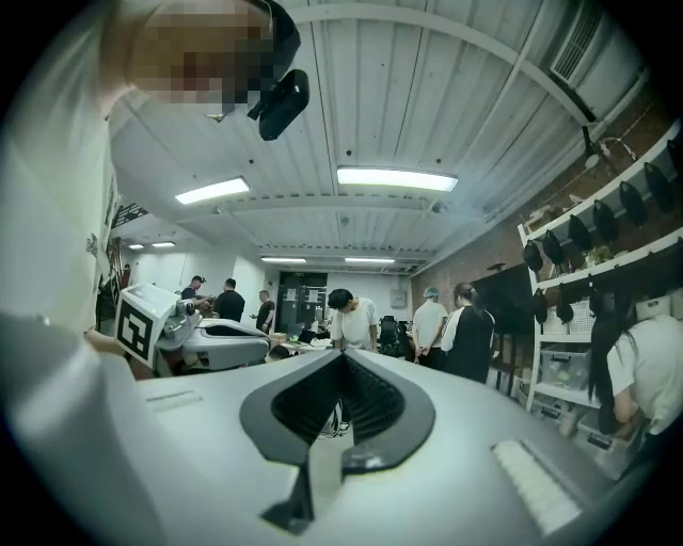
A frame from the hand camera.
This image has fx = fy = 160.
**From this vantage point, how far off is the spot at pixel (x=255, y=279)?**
4.08 m

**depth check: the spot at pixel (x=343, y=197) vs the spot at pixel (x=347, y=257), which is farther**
the spot at pixel (x=347, y=257)

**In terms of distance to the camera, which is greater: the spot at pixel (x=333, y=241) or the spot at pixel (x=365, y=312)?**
the spot at pixel (x=333, y=241)

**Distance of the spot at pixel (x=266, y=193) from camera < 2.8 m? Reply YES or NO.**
YES

